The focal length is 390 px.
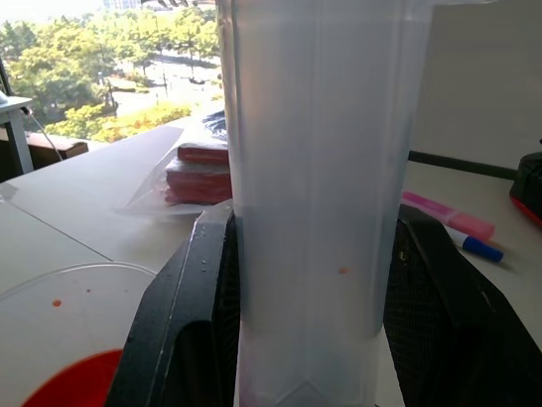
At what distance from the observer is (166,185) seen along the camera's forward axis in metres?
0.484

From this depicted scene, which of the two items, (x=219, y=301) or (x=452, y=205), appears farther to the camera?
(x=452, y=205)

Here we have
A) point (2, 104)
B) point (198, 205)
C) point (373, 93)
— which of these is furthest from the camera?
point (2, 104)

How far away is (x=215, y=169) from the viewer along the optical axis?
45.0 centimetres

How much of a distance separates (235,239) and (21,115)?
1236 mm

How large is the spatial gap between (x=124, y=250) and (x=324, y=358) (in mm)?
376

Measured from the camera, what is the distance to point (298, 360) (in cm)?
8.2

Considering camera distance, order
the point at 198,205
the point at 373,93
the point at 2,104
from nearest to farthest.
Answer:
1. the point at 373,93
2. the point at 198,205
3. the point at 2,104

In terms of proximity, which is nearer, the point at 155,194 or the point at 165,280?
the point at 165,280

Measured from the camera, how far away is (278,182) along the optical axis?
0.068 metres

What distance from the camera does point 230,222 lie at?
0.079m

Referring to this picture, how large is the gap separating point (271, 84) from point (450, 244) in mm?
42

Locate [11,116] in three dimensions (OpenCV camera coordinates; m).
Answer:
(-0.724, -0.242, 1.036)

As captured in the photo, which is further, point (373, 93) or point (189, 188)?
point (189, 188)

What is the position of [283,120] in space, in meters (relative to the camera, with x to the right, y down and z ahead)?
(0.002, -0.014, 0.064)

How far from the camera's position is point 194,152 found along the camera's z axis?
17.79 inches

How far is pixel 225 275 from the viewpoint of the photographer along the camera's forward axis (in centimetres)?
6.8

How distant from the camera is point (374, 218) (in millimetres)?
72

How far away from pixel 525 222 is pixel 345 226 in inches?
17.13

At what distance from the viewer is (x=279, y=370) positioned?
3.31 inches

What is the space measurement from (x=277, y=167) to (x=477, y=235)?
0.386 metres

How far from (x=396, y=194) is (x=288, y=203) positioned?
0.069 feet

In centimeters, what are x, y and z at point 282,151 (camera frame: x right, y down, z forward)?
(0.2, -0.9, 6.6)
